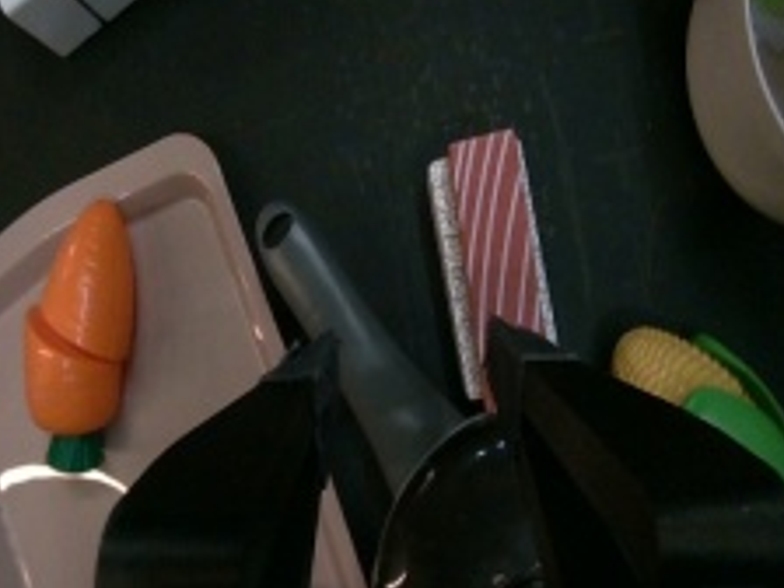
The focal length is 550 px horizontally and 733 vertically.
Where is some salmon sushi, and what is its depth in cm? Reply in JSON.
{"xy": [498, 236], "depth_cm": 20.5}
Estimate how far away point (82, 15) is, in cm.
24.0
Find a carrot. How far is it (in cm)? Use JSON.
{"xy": [85, 313], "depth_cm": 21.5}
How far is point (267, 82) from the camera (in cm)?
24.7
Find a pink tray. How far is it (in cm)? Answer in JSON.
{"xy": [8, 540], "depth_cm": 23.9}
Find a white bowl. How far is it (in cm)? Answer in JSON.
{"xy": [782, 50], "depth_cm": 21.4}
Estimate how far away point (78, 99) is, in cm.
25.3
